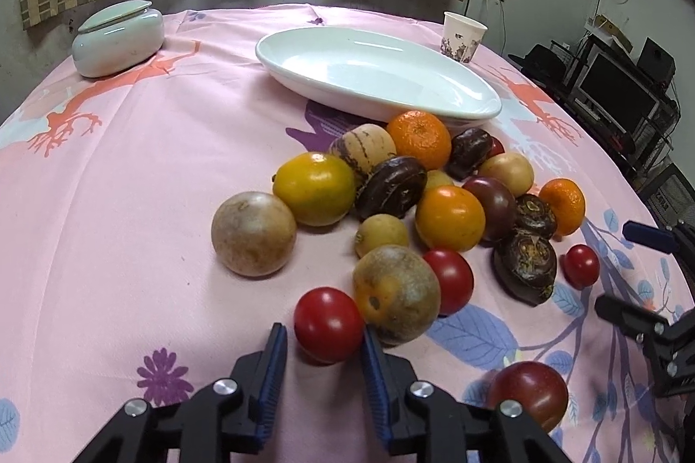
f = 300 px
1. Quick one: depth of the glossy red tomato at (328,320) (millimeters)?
106
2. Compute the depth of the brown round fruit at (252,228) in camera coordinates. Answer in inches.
4.9
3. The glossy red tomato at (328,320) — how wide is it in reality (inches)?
1.0
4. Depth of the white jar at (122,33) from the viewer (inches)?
9.0
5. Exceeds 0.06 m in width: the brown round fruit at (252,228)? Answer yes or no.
No.
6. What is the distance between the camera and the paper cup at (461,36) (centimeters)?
33.1
